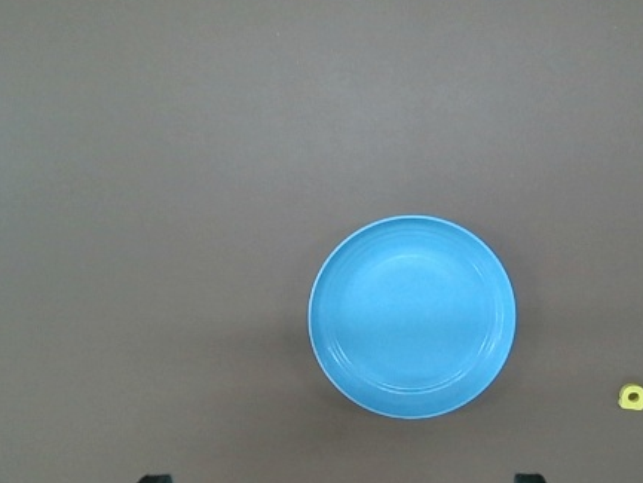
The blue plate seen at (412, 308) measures 20 centimetres across.
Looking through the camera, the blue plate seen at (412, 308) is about 57 centimetres away.
